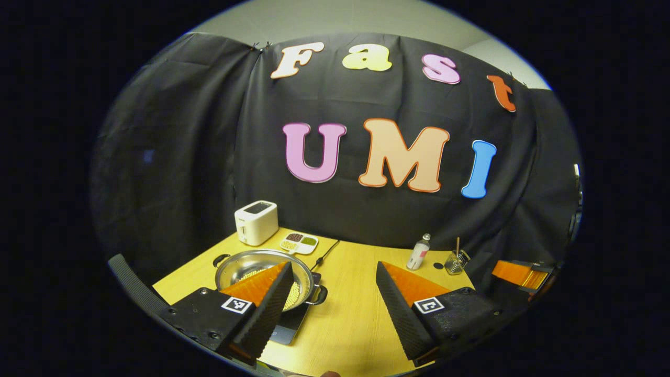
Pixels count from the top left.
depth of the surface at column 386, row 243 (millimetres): 729
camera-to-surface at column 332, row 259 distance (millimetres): 645
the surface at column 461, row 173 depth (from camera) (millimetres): 548
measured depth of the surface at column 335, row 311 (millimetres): 373
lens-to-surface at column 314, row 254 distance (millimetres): 666
